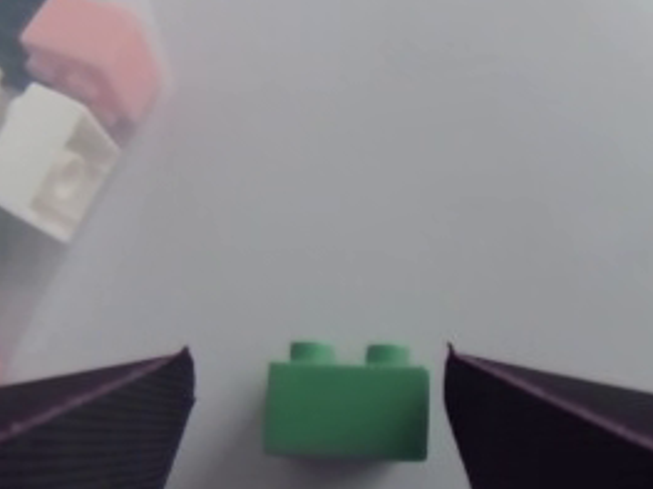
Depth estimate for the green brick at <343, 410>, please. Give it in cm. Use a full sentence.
The distance between the lens and the green brick at <343, 410> is 10.3 centimetres.
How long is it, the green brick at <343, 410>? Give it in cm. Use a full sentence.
From one end to the other, the green brick at <343, 410> is roughly 3.1 centimetres.
